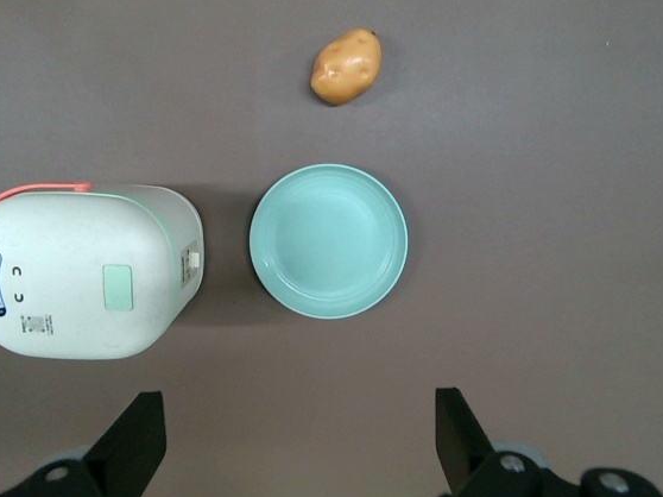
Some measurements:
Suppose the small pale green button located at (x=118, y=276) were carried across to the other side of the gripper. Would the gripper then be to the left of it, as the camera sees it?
Yes
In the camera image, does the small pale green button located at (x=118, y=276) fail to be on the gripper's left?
No
